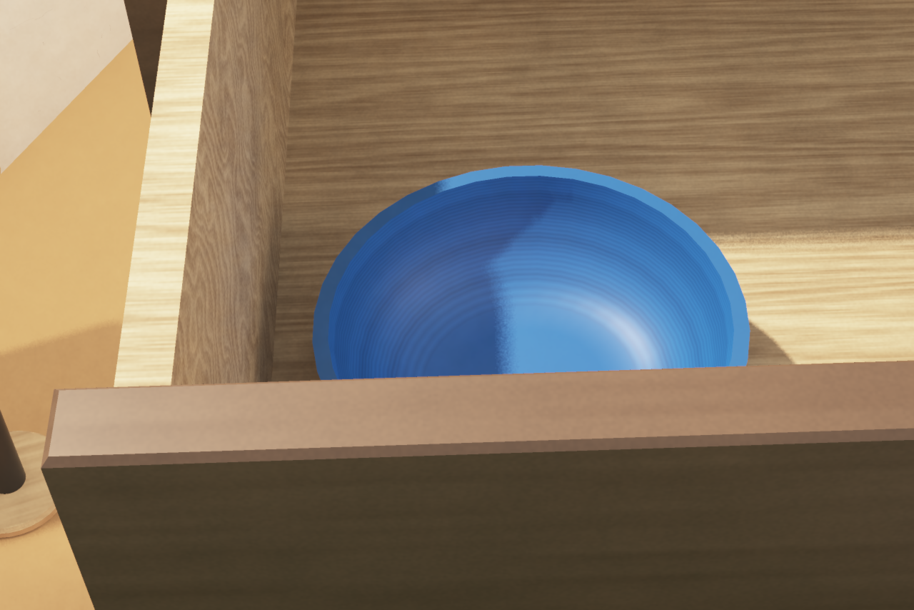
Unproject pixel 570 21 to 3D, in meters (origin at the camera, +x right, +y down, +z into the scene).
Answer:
(0.028, -0.069, 0.425)

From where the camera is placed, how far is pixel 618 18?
42.5 centimetres

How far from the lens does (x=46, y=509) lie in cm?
97.8

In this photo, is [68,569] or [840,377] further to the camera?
[68,569]

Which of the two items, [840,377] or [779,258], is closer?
[840,377]

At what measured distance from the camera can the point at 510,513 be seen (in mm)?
219

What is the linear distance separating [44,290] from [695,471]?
0.928 metres

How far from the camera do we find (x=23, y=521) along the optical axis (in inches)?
38.34

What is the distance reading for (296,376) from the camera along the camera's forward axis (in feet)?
1.172

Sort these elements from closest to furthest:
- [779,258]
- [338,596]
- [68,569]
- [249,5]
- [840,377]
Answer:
[840,377] < [338,596] < [249,5] < [779,258] < [68,569]

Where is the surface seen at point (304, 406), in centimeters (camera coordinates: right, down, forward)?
(-1.9, 1.2, 21.3)

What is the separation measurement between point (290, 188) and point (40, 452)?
654mm

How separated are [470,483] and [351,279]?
0.136 m

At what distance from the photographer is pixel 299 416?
212 mm

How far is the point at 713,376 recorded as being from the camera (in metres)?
0.214

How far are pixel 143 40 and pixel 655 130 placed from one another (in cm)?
11.8

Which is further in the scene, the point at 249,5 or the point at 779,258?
the point at 779,258

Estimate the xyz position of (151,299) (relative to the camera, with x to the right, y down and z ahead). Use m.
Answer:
(-0.045, -0.001, 0.253)

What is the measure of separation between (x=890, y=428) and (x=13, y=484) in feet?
2.741

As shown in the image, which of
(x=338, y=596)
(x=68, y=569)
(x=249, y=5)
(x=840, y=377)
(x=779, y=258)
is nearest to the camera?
(x=840, y=377)

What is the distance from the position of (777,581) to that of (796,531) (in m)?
0.013

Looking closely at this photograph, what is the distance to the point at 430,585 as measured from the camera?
0.762 ft

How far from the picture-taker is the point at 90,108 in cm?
119.9
